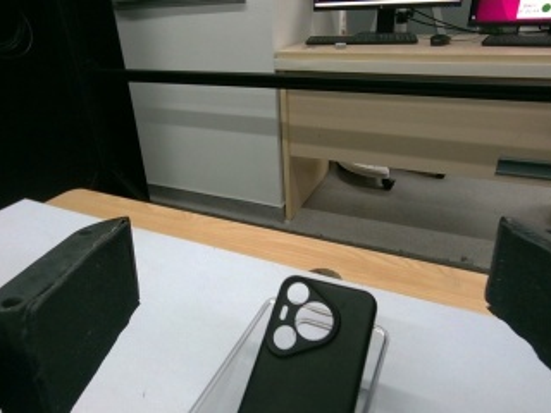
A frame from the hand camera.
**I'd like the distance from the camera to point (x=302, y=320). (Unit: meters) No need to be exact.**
The depth is 0.28 m.

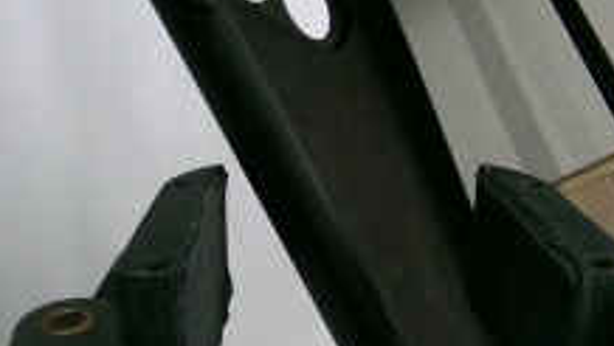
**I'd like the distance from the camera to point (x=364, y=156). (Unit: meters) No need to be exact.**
The depth is 0.14 m.

